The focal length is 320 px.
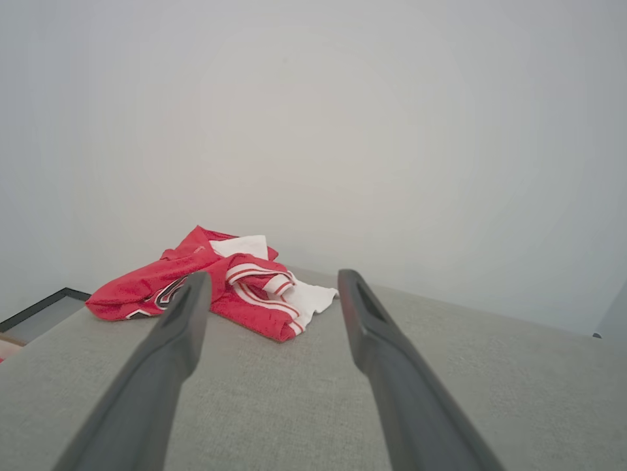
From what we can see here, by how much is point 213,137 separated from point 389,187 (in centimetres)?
40.3

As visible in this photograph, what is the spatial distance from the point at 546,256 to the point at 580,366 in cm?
34.6

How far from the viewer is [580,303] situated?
0.715 meters

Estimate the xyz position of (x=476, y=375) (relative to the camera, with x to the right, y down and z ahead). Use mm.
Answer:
(174, 150, 351)

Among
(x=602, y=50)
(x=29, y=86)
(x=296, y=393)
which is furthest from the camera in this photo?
(x=29, y=86)

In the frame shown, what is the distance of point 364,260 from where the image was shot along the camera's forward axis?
2.476 feet

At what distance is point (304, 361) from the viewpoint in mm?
327

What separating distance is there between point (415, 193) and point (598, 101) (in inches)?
13.51

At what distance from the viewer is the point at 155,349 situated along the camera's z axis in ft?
0.227

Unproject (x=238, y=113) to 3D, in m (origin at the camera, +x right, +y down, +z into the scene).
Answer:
(-0.163, -0.265, 0.691)

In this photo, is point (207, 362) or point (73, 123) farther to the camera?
point (73, 123)

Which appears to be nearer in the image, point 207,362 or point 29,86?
point 207,362

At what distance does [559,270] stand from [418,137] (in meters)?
0.404

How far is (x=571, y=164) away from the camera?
63.9 cm

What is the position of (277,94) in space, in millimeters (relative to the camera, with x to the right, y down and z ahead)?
(-75, -292, 670)

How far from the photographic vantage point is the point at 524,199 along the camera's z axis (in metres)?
0.668

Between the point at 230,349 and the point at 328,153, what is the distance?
1.588 ft

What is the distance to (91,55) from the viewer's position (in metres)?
0.692

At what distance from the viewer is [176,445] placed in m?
0.224

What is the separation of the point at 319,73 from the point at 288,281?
0.452 metres

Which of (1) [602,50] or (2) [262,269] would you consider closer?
(2) [262,269]

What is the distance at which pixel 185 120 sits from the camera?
0.711 meters

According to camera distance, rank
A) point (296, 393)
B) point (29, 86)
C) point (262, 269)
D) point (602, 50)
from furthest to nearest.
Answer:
point (29, 86), point (602, 50), point (262, 269), point (296, 393)
